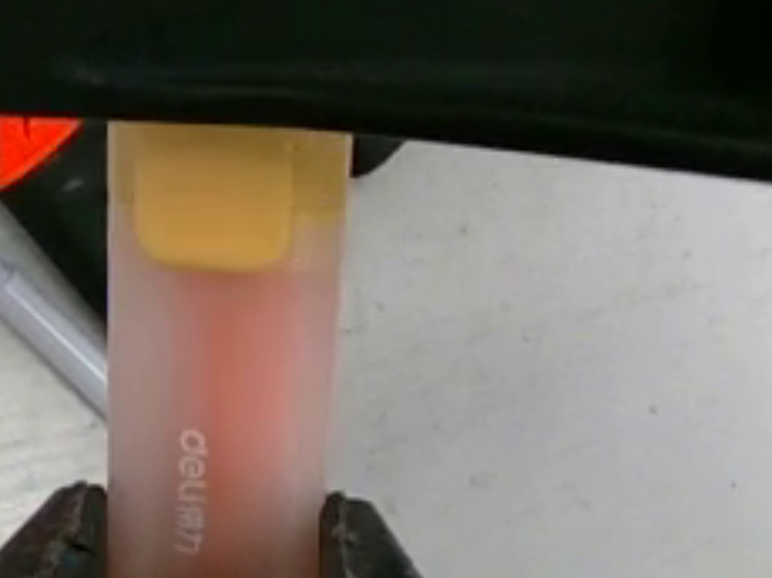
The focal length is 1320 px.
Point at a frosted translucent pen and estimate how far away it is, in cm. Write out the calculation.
Pixel: (216, 421)
Edge pixels: (110, 500), (321, 501)
Size in pixels = √((321 − 110)² + (501 − 500)²) = 211 px
True size ≈ 2.2 cm
Distance = focal length × true size ÷ size in pixels = 1320 × 2.2 ÷ 211 = 13.8 cm
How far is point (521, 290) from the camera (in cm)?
34.8
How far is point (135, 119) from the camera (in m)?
0.114
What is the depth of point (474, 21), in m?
0.112
